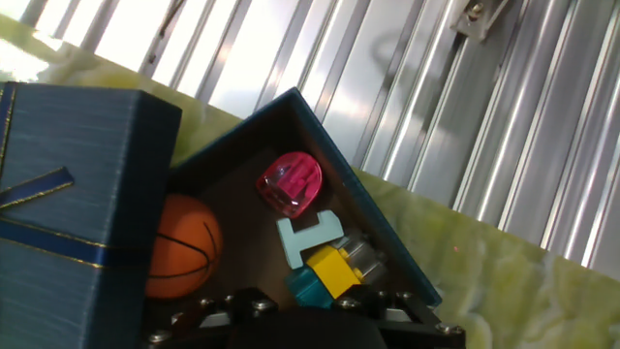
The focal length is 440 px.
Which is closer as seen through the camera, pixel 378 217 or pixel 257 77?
pixel 378 217

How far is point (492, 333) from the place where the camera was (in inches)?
12.71

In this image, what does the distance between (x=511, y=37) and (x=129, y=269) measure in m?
0.318

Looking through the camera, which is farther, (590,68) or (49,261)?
(590,68)

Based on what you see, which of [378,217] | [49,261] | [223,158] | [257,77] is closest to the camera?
[49,261]

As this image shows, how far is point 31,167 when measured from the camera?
209mm

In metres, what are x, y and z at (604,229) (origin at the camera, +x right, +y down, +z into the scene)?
(0.232, 0.046, 0.349)

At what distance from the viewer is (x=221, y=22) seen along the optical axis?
1.014ft

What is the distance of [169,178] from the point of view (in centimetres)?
23.4

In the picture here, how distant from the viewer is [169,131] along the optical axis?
216mm

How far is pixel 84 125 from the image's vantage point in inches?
8.02

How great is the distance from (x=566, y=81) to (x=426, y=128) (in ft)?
0.414

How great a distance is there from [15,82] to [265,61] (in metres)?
0.151

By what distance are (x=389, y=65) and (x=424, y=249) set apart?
138mm

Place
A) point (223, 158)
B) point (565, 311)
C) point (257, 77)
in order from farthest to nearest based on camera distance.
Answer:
1. point (565, 311)
2. point (257, 77)
3. point (223, 158)

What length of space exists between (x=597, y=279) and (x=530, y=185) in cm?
9.1

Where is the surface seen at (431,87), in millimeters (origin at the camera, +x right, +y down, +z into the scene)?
(90, -63, 332)

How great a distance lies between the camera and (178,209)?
0.785 feet

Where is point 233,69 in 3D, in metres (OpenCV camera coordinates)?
(-0.055, -0.071, 0.308)

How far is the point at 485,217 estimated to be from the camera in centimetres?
33.1

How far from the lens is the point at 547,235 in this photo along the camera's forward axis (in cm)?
33.9

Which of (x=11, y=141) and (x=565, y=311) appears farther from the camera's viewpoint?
(x=565, y=311)

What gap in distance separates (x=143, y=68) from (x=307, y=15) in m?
0.121
